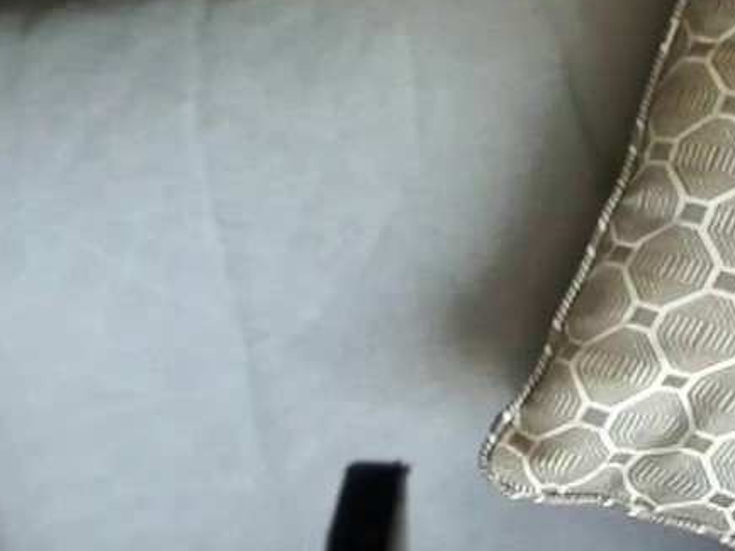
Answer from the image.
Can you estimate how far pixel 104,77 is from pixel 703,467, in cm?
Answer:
43.0 cm
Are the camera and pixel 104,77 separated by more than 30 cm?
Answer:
Yes
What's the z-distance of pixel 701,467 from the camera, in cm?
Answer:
68.7 cm
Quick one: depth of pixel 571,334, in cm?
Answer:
70.8 cm
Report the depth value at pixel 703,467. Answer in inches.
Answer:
27.1 in
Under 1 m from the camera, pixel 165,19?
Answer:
Yes
